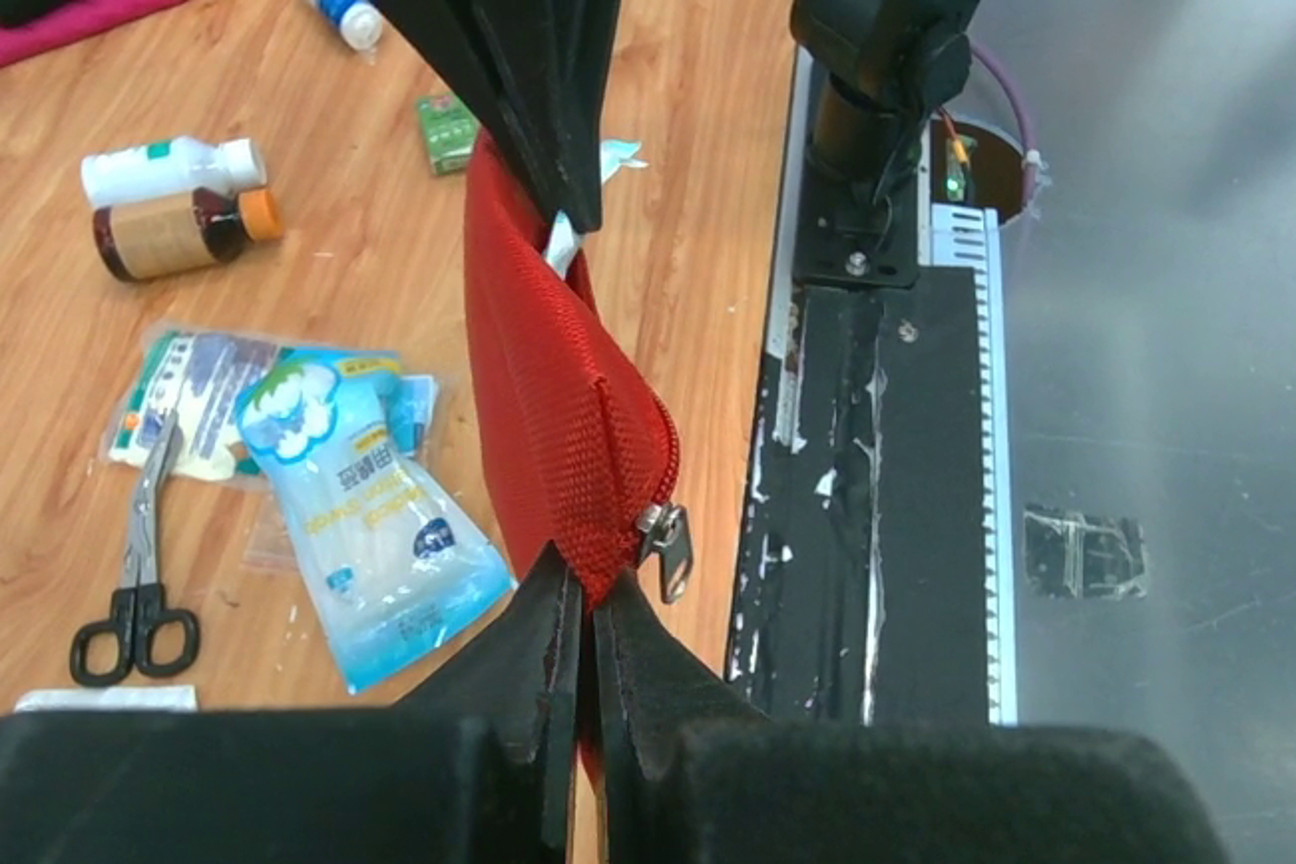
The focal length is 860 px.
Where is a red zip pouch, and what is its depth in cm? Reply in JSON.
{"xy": [576, 425], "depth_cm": 12.1}
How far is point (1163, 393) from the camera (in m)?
0.46
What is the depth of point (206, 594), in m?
0.43
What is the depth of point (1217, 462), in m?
0.44
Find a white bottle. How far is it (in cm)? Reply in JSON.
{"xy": [160, 168], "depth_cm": 50.8}
